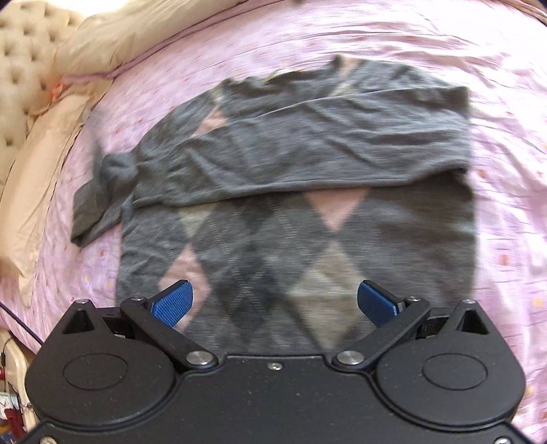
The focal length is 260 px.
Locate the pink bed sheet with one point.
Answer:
(507, 85)

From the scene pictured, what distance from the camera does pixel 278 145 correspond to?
0.260 metres

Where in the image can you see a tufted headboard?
[23,58]

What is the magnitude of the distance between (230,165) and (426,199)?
0.660 ft

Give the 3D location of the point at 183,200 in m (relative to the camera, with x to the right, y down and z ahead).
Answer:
(-0.105, -0.025, 0.285)

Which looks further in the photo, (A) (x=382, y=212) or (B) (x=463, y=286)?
(A) (x=382, y=212)

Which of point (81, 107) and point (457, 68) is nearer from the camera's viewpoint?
point (457, 68)

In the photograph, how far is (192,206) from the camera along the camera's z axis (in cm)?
28.2

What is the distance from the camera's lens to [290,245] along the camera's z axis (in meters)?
0.226

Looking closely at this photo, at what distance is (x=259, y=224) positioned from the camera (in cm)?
24.4

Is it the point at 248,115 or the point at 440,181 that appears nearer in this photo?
the point at 440,181

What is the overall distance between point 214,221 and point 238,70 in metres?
0.273

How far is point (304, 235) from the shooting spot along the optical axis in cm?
22.5

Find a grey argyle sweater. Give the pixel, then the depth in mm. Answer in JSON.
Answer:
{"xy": [297, 191], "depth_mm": 241}

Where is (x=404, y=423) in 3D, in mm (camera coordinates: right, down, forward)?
(26, 40, 33)

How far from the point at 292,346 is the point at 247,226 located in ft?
0.393

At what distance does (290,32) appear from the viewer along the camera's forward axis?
374 mm

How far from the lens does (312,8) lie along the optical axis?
1.330 ft

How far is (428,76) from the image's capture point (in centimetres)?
23.8

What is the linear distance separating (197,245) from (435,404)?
252 millimetres
